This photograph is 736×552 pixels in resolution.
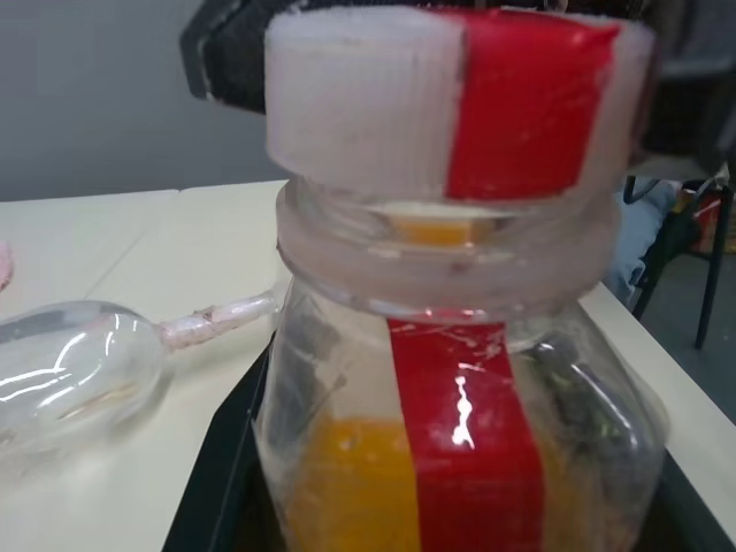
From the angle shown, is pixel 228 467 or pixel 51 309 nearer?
pixel 228 467

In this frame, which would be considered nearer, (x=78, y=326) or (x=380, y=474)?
(x=380, y=474)

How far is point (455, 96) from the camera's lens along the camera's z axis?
0.084m

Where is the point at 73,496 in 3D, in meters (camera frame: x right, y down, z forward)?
(-0.125, 0.092, 0.188)

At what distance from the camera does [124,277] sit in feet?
1.145

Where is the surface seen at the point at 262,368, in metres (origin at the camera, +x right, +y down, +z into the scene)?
(-0.017, 0.015, 0.073)

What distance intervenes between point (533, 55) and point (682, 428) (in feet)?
0.690

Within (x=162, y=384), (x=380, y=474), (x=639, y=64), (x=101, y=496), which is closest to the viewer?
(x=380, y=474)

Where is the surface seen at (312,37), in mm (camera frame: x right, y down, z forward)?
(-11, -44, 82)

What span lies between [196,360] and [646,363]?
0.253 m

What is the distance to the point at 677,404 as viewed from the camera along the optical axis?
8.92 inches

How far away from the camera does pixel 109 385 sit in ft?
0.680

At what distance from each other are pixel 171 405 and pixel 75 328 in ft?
0.195

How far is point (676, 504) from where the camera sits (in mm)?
60

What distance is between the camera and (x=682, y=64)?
0.082 metres

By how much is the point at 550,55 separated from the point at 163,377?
0.237 m

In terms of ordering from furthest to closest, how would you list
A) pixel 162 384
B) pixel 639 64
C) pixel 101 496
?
1. pixel 162 384
2. pixel 101 496
3. pixel 639 64

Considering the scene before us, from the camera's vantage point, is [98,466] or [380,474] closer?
[380,474]

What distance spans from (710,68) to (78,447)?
262mm

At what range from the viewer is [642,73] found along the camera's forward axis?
8.4 centimetres

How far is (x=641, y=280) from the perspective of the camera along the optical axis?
3.060 ft

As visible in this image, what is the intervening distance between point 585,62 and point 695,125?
0.082 ft

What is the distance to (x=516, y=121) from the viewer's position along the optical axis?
84 millimetres
